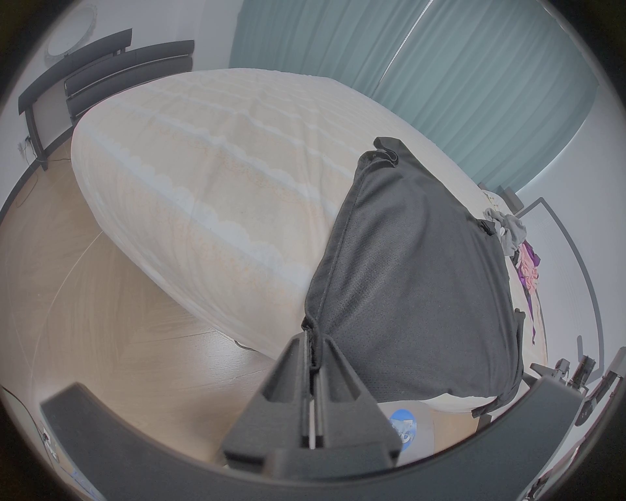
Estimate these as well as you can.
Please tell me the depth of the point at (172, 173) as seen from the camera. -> The point at (172, 173) appears at a camera distance of 0.114 m.
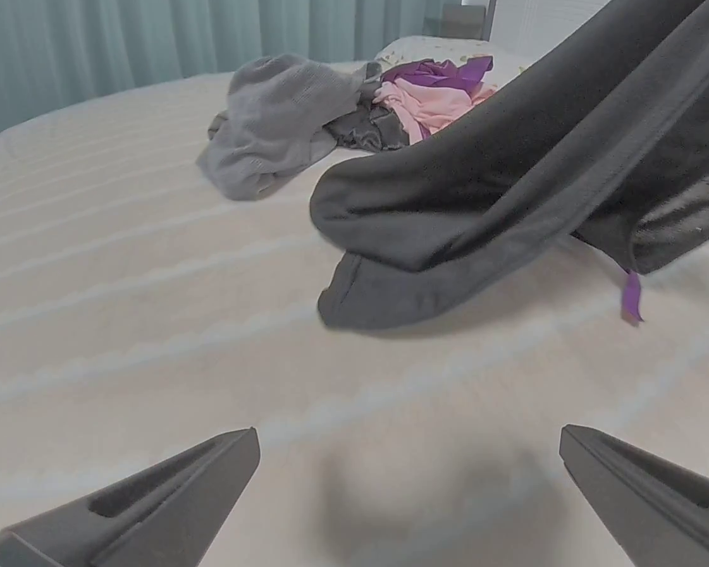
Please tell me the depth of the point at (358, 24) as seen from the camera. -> The point at (358, 24) appears at a camera distance of 1.225 m.
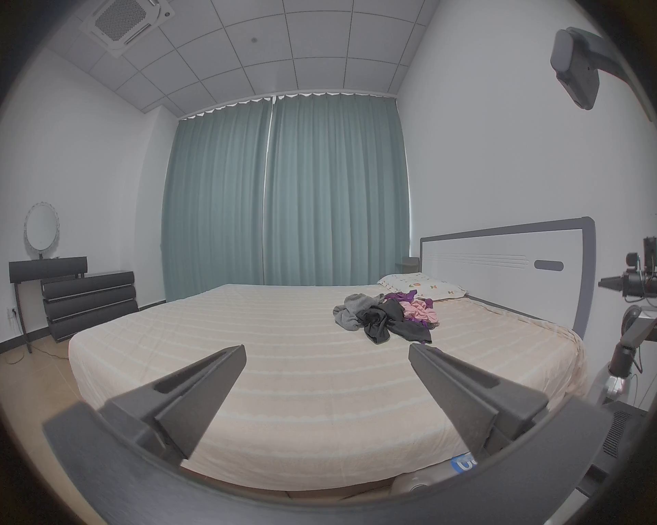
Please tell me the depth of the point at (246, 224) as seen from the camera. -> The point at (246, 224) appears at a camera distance of 1.936 m.
